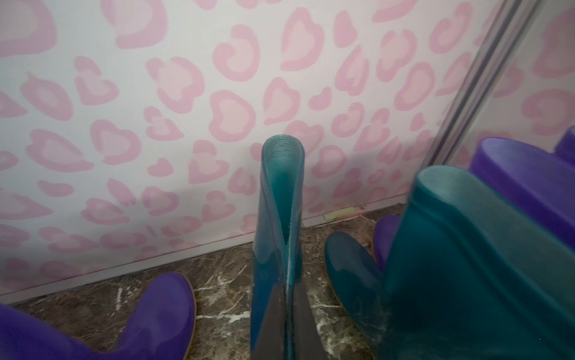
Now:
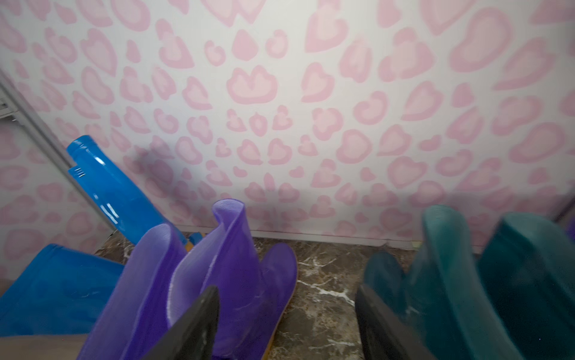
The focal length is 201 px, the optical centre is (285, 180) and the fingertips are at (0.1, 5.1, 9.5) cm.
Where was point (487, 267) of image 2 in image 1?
[405, 250]
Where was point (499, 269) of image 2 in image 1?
[420, 251]
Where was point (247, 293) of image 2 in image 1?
out of view
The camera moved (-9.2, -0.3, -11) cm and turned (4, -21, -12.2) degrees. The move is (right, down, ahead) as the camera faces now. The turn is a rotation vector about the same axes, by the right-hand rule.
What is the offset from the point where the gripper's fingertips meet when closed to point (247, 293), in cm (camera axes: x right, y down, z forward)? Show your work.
Match in image 1: out of view, so can't triangulate
Depth by eye ≈ 28.0 cm
Right of the camera ≈ -5.3 cm
Down from the camera ≈ 14.6 cm
Offset = (right, down, depth) − fingertips = (-5.3, 14.6, 28.0) − (0.1, 5.1, 9.5) = (-5.4, 9.5, 18.5) cm
If I closed now, would that point be between the fingertips? no
